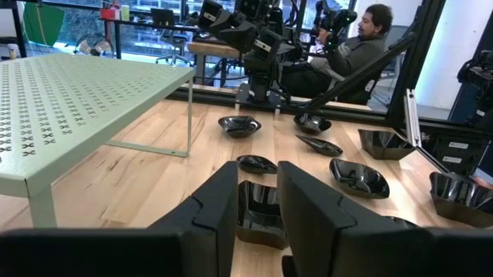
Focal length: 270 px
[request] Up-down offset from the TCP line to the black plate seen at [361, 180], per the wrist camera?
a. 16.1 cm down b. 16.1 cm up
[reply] a
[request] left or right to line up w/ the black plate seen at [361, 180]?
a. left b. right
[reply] b
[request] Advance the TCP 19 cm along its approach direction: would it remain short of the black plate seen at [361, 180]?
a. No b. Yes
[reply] b
